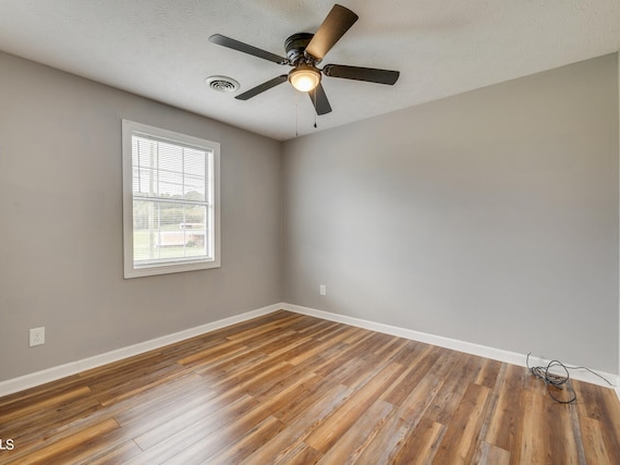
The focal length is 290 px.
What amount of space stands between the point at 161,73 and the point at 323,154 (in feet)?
6.91

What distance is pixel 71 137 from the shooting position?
245 cm

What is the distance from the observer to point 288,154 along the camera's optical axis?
172 inches

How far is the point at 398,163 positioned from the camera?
3321 millimetres

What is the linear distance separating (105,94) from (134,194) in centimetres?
92

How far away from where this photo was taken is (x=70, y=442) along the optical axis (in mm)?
1648

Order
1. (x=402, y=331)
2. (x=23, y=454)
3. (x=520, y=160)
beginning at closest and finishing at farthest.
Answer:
(x=23, y=454) → (x=520, y=160) → (x=402, y=331)

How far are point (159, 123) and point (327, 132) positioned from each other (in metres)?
2.02

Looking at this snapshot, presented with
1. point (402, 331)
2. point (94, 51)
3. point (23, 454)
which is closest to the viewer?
point (23, 454)

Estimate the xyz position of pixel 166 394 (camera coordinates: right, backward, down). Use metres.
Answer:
(-1.06, -2.14, 1.19)

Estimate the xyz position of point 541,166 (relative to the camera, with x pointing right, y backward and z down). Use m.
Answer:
(1.96, -2.52, -0.57)

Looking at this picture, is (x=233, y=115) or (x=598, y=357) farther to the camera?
(x=233, y=115)

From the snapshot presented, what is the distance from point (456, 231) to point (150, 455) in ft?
9.66

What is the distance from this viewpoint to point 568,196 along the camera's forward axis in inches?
94.8

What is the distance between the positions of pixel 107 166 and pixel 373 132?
9.21ft

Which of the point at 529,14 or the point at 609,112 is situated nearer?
the point at 529,14

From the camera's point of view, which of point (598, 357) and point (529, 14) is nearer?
point (529, 14)

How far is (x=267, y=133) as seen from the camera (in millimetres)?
4035

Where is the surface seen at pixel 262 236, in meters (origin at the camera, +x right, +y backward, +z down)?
(-0.69, -4.17, 0.06)

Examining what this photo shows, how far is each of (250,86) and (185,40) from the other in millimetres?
747

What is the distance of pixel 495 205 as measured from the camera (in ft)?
8.95

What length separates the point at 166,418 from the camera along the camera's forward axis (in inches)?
73.6

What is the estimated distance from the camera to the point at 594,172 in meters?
2.31
